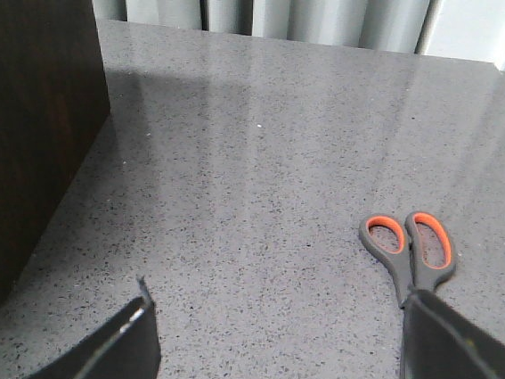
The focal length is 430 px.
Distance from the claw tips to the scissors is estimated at 9.7 inches.
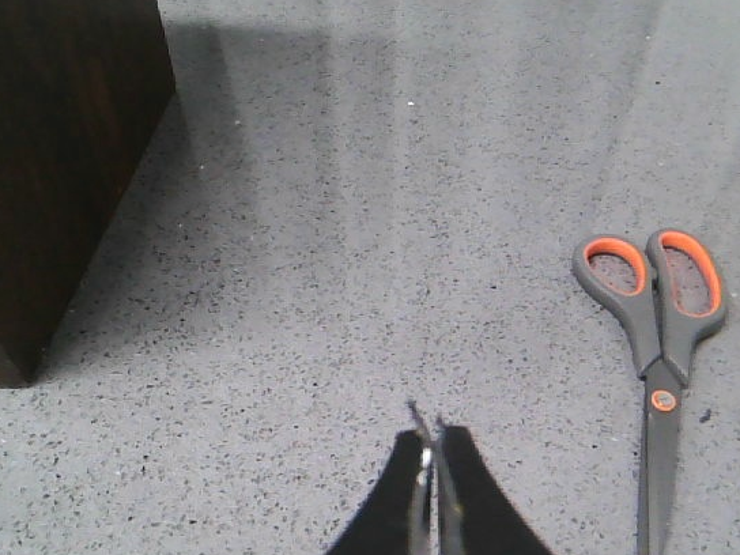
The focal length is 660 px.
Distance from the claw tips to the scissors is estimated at 9.5 inches.
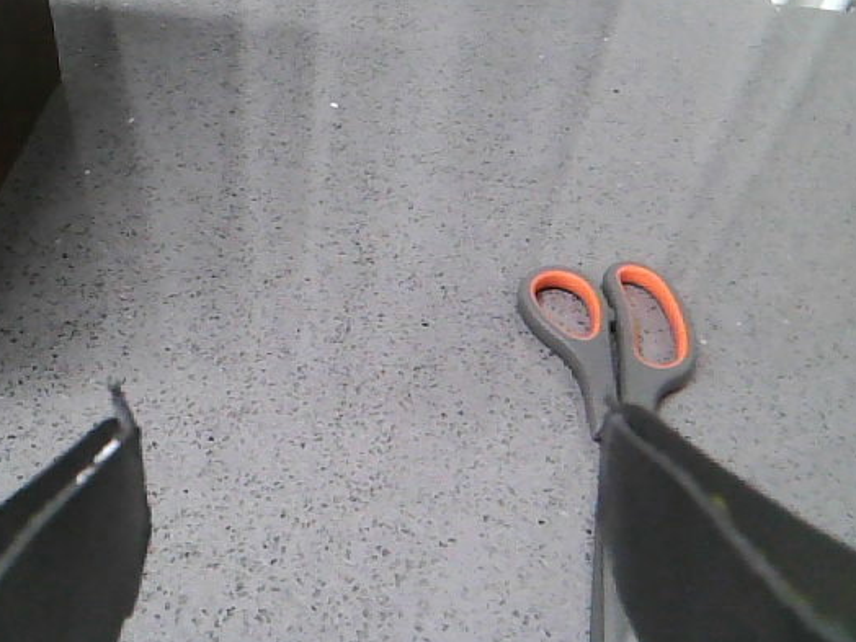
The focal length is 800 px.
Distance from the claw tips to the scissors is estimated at 9.7 inches.
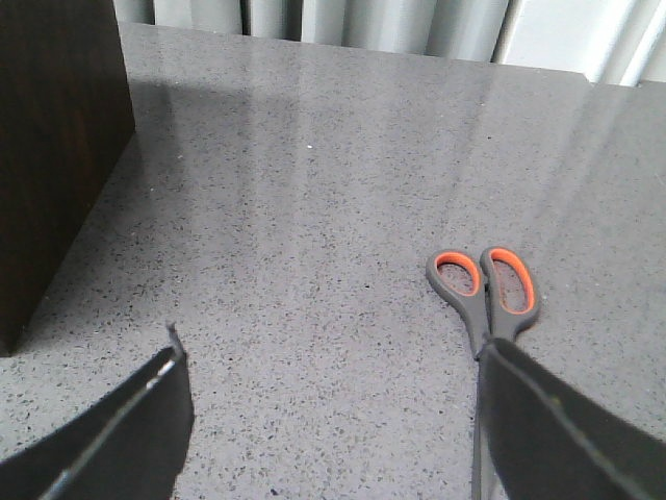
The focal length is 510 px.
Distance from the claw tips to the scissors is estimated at 10.0 inches.
